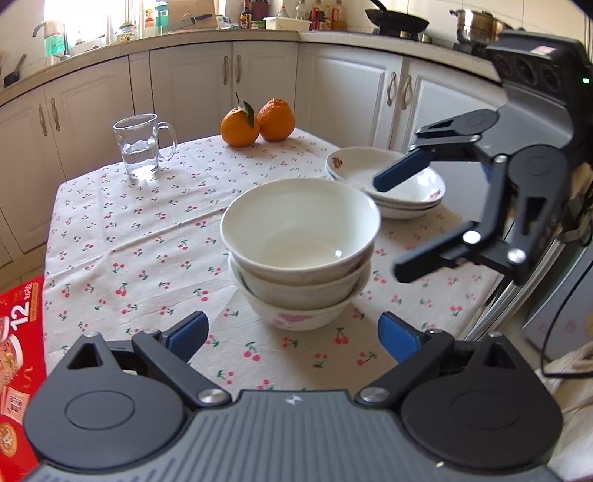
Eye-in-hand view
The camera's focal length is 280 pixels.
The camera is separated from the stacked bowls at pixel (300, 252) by 22.7 centimetres.
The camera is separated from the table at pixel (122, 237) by 29.5 centimetres.
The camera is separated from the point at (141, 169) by 40.5 centimetres.
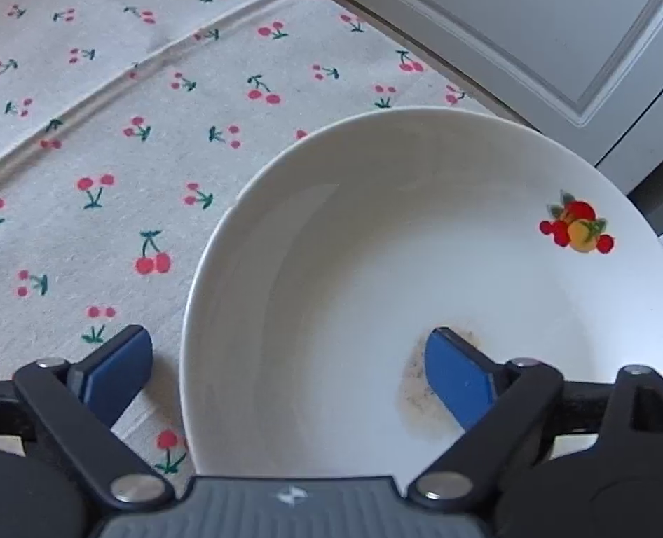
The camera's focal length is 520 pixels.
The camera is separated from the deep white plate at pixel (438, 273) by 18.0 centimetres.
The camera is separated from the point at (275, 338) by 15.6 centimetres.
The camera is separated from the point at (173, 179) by 18.4 centimetres.
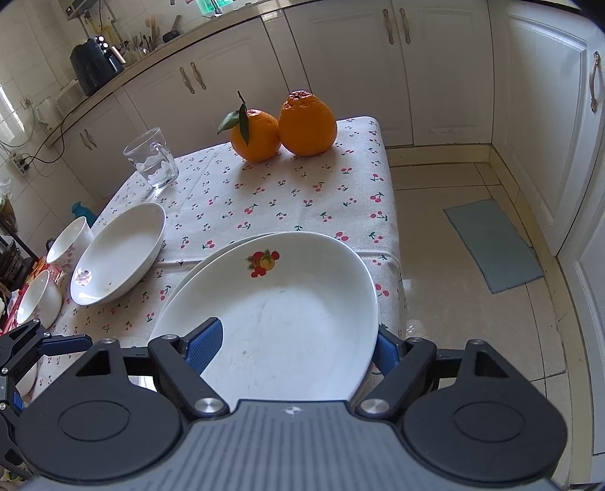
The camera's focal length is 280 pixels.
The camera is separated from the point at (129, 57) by 101.5 centimetres.
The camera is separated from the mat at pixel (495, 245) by 76.3 centimetres.
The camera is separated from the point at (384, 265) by 23.0 centimetres.
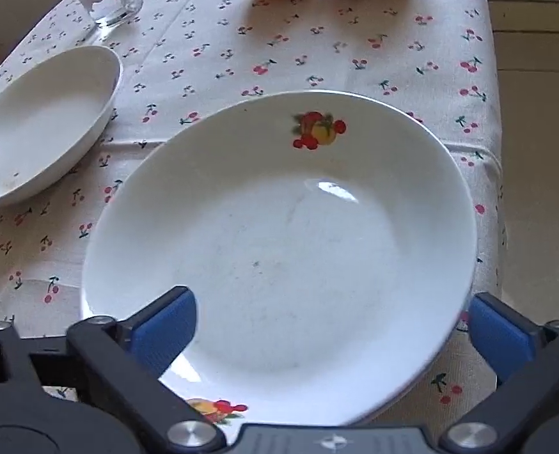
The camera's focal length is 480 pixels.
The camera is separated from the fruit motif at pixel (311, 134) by 24.5 centimetres.
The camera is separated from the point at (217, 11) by 41.4 centimetres.
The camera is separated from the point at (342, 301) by 20.2 centimetres.
